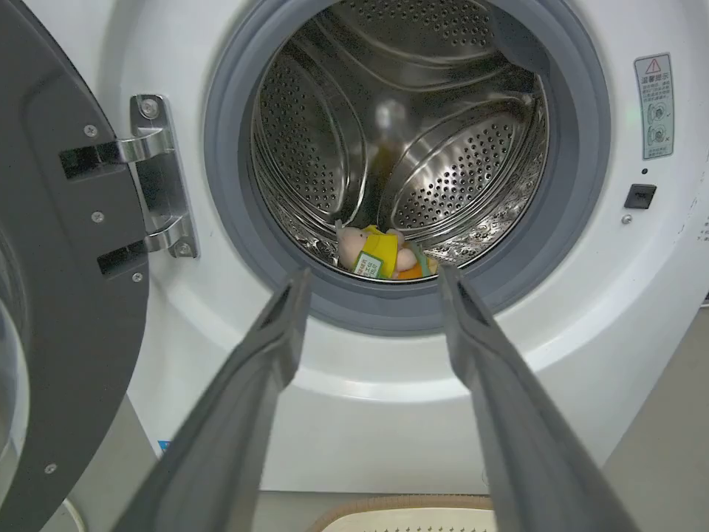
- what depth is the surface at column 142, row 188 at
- 313 millimetres
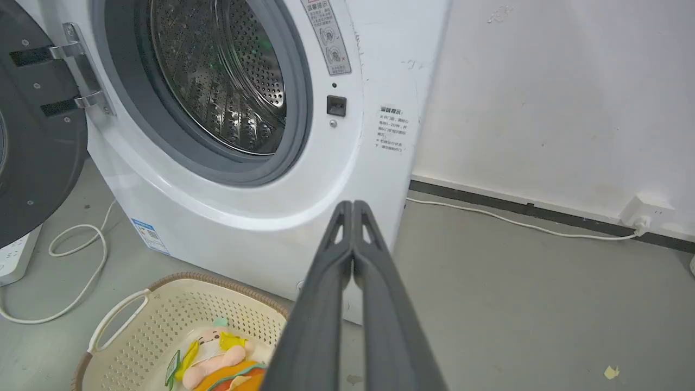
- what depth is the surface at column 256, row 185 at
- 428 millimetres
